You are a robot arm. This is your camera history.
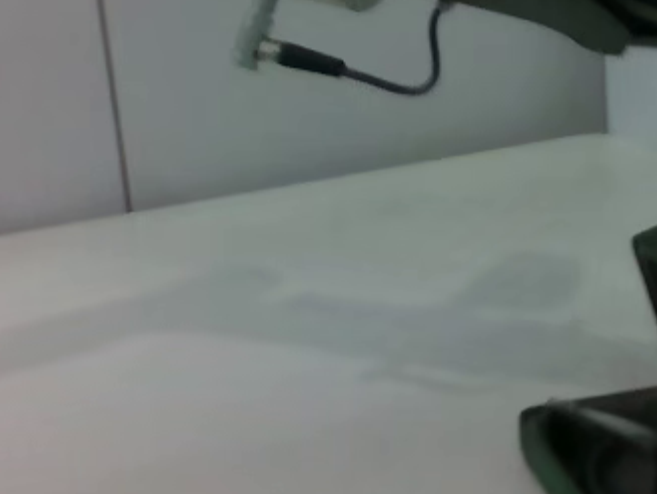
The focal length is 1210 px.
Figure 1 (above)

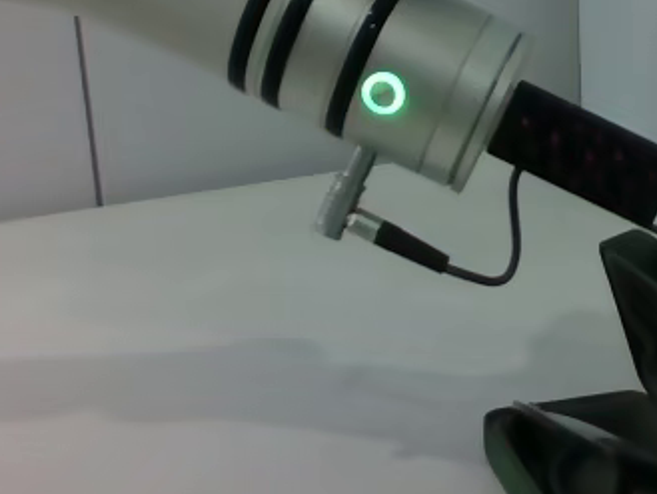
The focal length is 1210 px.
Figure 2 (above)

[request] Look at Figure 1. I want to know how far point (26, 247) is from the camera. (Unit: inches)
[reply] The depth is 32.4 in.
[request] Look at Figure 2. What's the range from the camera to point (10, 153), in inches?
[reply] It's 33.6 in away.
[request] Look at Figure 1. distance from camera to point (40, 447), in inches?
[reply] The depth is 21.5 in.
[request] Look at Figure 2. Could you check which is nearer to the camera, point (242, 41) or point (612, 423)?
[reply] I'd say point (242, 41).
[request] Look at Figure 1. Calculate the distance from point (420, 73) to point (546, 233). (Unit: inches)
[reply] About 9.2 in apart.
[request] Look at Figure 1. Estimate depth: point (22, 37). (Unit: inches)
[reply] About 32.6 in from the camera.
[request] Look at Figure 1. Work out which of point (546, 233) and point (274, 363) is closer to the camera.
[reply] Point (274, 363), by the look of it.
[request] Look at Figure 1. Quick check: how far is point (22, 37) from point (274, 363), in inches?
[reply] Roughly 13.6 in.
